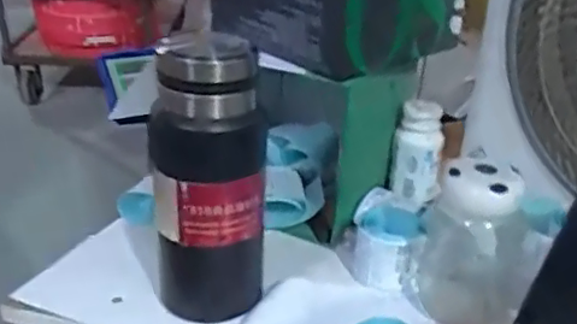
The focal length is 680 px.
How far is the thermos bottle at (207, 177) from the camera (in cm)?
50.6
